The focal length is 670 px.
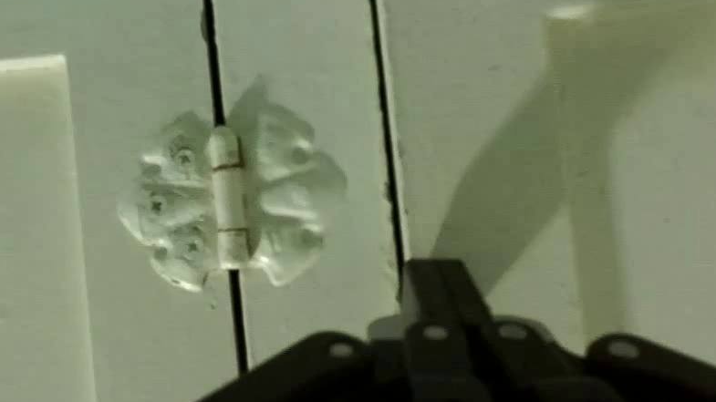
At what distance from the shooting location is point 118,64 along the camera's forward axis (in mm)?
192

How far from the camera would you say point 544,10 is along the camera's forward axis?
0.193m

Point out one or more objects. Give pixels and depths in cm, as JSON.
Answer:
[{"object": "painted hinge", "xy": [229, 204], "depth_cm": 18.4}]

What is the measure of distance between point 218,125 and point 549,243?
0.325 ft

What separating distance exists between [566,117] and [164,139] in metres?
0.113

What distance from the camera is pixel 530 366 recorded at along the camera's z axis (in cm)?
11.8

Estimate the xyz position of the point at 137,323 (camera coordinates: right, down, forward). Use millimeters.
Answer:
(-63, 35, 186)

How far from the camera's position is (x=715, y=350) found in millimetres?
189

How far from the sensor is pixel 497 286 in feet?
0.611

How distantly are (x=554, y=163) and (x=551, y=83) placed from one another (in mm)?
22

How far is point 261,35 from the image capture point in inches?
7.60

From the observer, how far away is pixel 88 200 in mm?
189

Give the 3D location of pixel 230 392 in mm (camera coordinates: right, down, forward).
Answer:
(-20, 31, 105)

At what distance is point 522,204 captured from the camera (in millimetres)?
188

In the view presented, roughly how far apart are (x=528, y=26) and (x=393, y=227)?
6.7cm
